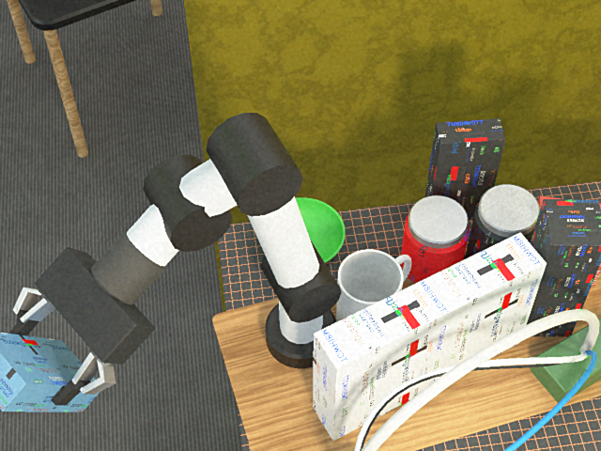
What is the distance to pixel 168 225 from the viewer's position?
3.699 feet

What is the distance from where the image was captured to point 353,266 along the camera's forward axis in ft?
4.625

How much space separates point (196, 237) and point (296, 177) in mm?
151

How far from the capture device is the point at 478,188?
1488 mm

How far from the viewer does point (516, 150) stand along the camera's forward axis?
2.035m

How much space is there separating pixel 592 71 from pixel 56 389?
1.168 m

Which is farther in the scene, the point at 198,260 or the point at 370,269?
the point at 198,260

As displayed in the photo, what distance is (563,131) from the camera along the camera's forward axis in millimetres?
2006

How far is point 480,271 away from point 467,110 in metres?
0.715

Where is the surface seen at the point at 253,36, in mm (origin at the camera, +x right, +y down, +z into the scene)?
(-77, -308, 1694)

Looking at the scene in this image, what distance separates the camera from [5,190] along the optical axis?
2581 millimetres

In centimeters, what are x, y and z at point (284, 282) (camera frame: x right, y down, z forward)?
(-2.0, 6.9, 126.2)

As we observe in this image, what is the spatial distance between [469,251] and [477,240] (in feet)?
0.159

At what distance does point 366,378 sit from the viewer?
1246 millimetres

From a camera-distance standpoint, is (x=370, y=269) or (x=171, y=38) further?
(x=171, y=38)

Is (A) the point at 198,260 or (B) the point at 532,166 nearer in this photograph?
(B) the point at 532,166

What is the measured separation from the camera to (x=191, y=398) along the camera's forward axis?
2.243m

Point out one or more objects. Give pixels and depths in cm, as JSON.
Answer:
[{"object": "box", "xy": [565, 258], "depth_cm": 127.6}]
